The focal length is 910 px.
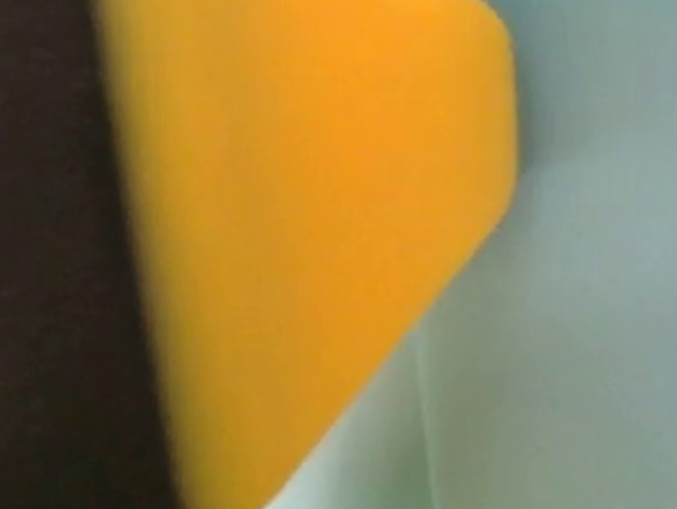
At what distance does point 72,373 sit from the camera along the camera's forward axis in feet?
0.140

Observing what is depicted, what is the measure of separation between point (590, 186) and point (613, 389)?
0.056ft

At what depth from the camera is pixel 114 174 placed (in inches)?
1.64

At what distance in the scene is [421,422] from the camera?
90 millimetres

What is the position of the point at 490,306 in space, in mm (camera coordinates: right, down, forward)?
(13, 5, 81)

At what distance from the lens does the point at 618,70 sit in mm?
67

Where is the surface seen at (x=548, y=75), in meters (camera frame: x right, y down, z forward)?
(0.016, -0.013, 0.070)

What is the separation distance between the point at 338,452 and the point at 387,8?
2.22 inches

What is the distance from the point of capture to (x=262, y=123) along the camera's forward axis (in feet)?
0.151

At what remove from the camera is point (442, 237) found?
0.063 metres

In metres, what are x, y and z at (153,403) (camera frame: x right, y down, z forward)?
(-0.009, 0.007, 0.045)

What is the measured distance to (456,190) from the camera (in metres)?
0.064

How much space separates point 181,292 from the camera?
44mm

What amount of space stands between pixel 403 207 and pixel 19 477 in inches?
1.12

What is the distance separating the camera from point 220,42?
4.4cm

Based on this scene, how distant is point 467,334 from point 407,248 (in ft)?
0.086
